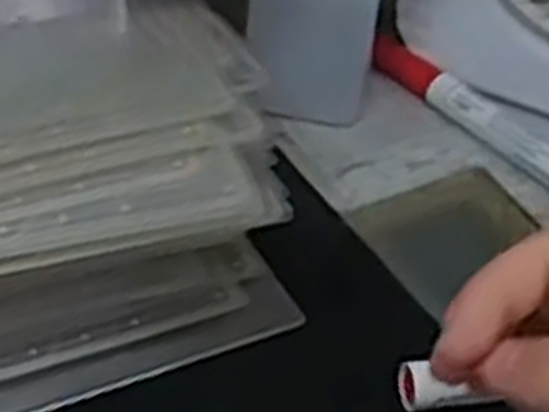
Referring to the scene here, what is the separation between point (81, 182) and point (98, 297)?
58 millimetres

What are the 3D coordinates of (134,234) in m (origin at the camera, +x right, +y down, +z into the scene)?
(-0.043, 0.009, 0.371)

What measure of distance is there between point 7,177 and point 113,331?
7.9cm

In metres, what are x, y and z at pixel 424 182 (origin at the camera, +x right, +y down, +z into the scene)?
(0.064, -0.010, 0.521)

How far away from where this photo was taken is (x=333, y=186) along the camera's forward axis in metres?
0.51

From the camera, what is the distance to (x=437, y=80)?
1.805 ft

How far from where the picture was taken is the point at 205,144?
0.39m

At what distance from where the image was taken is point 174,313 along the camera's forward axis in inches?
16.89

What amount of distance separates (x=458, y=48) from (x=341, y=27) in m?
0.07

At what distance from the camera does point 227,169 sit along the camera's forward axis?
1.274 feet

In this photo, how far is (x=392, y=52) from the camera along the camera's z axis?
1.833 ft

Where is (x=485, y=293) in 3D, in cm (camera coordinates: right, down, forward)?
(5.7, 2.4, 33.1)

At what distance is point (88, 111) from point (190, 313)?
0.09m

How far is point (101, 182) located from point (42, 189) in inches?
0.73

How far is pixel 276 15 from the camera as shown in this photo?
0.51 m

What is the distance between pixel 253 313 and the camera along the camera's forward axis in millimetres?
438

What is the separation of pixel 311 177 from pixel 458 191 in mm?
63

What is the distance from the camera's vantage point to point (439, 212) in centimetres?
50.4
